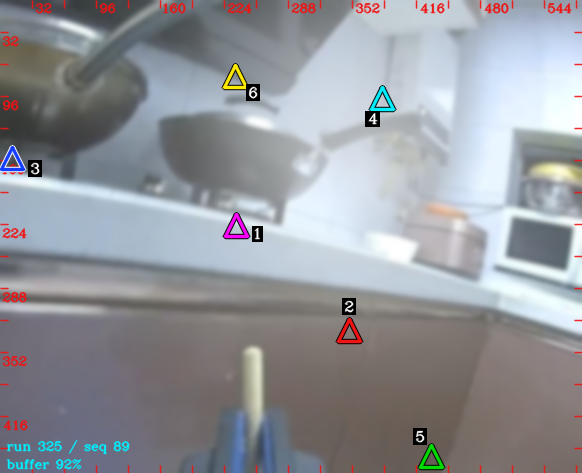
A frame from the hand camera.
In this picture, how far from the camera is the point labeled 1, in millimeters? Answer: 330 mm.
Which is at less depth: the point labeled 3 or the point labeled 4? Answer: The point labeled 3.
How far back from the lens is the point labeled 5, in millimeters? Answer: 833 mm.
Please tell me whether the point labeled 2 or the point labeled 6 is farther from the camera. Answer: The point labeled 6.
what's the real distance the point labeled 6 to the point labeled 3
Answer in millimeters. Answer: 627 mm.
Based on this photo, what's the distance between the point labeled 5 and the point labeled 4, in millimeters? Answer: 1193 mm.
